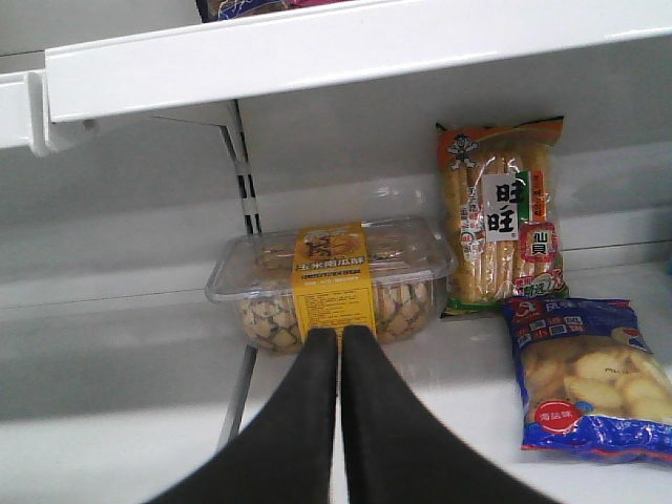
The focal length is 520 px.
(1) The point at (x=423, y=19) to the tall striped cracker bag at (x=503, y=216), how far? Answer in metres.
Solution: approximately 0.37 m
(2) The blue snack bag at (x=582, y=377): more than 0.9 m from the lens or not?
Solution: no
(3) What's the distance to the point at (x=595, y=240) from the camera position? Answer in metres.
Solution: approximately 0.62 m
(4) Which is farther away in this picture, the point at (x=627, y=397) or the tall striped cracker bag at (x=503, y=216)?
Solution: the tall striped cracker bag at (x=503, y=216)
